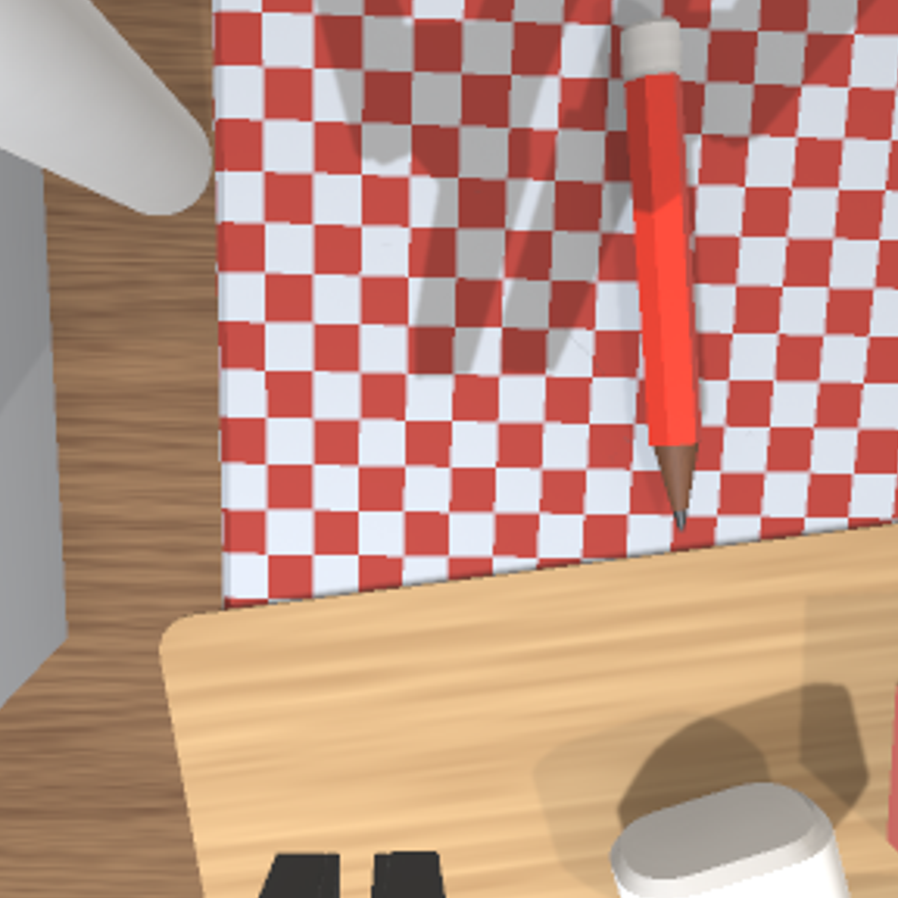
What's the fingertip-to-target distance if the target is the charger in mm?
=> 89 millimeters
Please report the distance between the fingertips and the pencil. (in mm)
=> 127 millimeters
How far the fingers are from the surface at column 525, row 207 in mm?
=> 131 millimeters
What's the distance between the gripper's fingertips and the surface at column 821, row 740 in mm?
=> 128 millimeters
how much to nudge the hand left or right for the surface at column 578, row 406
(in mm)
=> right: 41 millimeters
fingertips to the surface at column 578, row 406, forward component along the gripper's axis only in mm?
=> 82 millimeters
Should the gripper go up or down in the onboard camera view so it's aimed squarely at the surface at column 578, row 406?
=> up
